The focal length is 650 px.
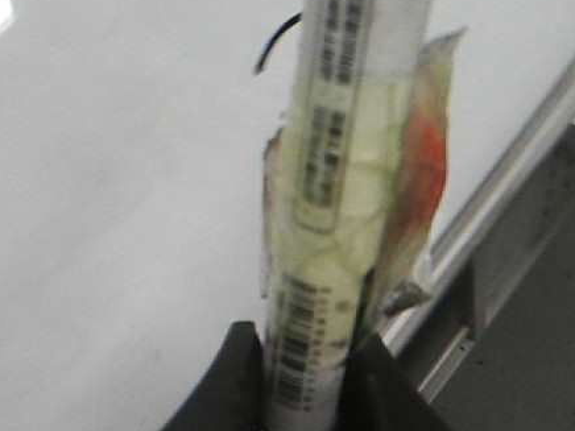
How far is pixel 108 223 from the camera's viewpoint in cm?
22.0

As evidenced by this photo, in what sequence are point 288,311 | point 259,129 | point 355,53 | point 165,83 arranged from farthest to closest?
point 259,129
point 165,83
point 288,311
point 355,53

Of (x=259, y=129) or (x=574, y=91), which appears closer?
(x=259, y=129)

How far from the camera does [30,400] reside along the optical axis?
221 millimetres

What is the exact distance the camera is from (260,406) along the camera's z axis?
0.094 m

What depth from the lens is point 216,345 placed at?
0.250 meters

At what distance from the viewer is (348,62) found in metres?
0.072

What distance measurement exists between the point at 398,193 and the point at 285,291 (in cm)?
2.2

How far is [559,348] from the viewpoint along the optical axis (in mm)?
1079

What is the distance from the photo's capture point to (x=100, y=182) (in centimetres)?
21.5

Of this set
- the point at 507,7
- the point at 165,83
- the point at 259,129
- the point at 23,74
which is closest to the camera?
the point at 23,74

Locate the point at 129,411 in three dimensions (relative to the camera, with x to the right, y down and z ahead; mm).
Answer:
(-56, 70, 240)

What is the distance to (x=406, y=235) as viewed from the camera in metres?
0.091

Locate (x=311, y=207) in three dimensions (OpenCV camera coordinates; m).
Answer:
(0.003, -0.001, 0.083)

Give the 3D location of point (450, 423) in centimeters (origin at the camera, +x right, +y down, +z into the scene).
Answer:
(26.6, 33.9, 107.7)

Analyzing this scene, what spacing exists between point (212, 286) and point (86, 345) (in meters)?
0.048

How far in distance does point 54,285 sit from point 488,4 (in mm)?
206

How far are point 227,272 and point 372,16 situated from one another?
0.605ft

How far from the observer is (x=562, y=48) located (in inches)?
11.89

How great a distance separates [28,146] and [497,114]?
0.651 feet

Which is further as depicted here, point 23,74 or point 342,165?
point 23,74

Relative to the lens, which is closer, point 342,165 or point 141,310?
point 342,165
